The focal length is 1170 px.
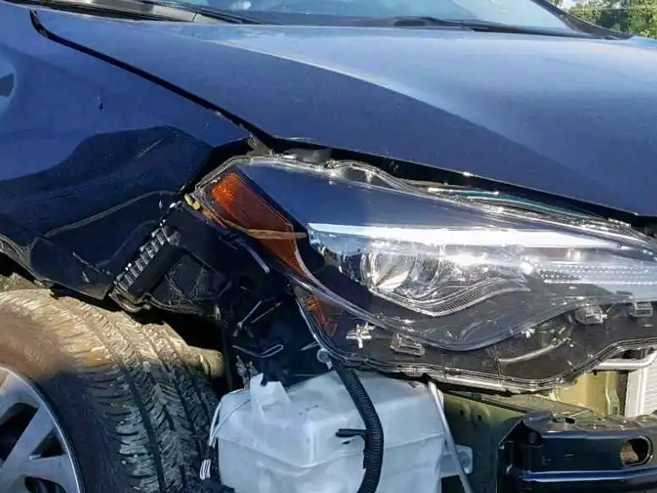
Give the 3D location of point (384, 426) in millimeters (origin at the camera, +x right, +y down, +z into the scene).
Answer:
(78, 250, 1619)

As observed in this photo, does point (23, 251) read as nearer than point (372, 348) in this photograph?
No

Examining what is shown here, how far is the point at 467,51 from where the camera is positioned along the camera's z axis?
237 centimetres

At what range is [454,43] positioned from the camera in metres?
2.46

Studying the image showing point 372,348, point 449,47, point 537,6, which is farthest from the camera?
point 537,6

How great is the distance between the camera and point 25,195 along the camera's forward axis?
6.30ft

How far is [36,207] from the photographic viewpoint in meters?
1.91

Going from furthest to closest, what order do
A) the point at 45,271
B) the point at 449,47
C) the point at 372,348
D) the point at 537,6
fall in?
the point at 537,6
the point at 449,47
the point at 45,271
the point at 372,348

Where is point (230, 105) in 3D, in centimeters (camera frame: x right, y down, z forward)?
(-15, -21, 178)

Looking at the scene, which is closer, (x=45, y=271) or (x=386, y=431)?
(x=386, y=431)

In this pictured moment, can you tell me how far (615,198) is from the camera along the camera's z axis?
1.75m

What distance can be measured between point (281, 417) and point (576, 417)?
0.43 metres

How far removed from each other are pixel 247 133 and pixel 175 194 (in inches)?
5.5

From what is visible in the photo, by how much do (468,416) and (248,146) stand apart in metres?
0.51

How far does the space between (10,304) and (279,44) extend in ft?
2.13

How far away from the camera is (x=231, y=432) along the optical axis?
1672mm

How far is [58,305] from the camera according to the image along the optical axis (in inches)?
78.0

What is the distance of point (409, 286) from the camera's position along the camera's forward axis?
1646 mm

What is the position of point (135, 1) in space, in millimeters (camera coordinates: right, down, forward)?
(-388, -495, 2401)

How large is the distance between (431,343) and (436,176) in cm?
27

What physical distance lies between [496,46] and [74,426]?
1.22 meters

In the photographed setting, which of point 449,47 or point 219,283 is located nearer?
point 219,283

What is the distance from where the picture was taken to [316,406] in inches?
63.6
